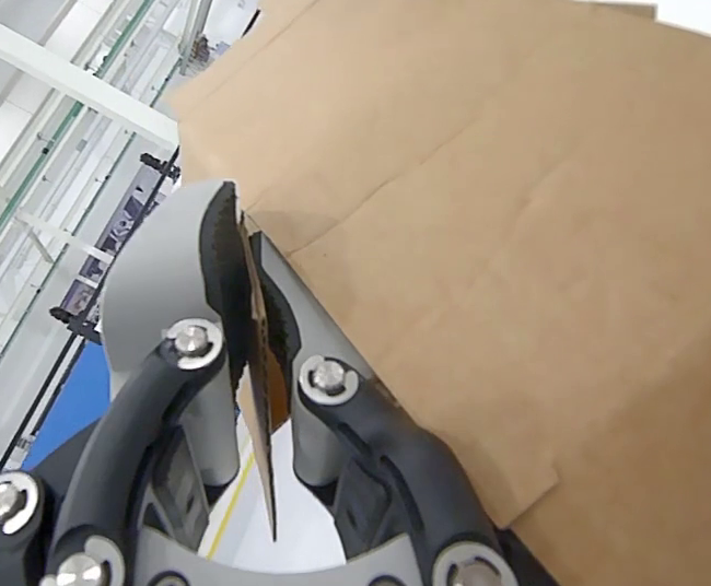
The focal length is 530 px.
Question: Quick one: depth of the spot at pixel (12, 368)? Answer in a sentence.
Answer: The camera depth at the spot at pixel (12, 368) is 515 cm.

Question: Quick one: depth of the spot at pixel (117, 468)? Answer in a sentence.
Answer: The camera depth at the spot at pixel (117, 468) is 7 cm.

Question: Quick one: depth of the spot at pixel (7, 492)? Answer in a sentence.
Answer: The camera depth at the spot at pixel (7, 492) is 7 cm.

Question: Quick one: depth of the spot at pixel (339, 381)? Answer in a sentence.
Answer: The camera depth at the spot at pixel (339, 381) is 9 cm.

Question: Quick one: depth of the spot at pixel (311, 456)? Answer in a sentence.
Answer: The camera depth at the spot at pixel (311, 456) is 9 cm.

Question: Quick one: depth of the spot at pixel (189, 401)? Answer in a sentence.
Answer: The camera depth at the spot at pixel (189, 401) is 8 cm.

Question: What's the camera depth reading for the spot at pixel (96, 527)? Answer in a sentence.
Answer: The distance from the camera to the spot at pixel (96, 527) is 6 cm.

